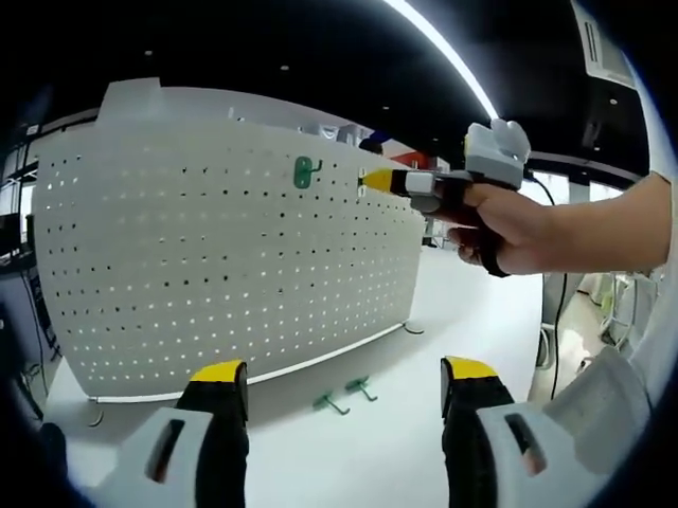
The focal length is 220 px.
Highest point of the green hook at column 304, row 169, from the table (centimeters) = 33.5
